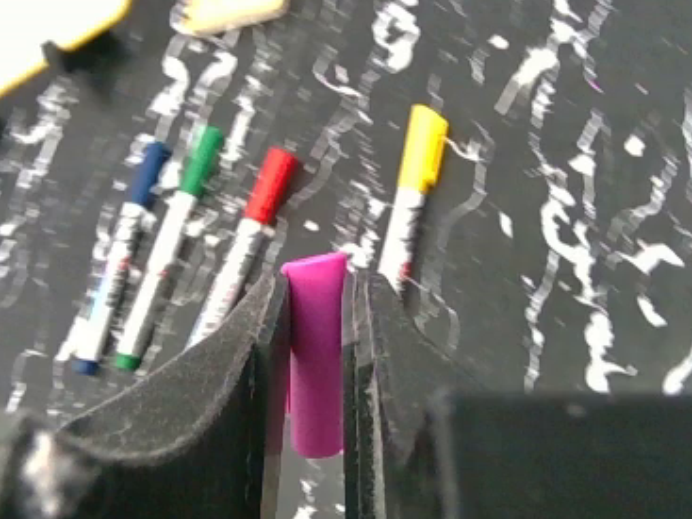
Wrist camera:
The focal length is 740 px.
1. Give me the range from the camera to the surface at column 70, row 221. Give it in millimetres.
483 mm
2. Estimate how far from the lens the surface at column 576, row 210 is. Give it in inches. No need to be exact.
11 in
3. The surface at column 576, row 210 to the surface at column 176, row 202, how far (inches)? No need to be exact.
9 in
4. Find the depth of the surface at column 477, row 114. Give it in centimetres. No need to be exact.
33 cm
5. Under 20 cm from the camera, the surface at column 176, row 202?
No
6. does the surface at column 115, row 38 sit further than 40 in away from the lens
No
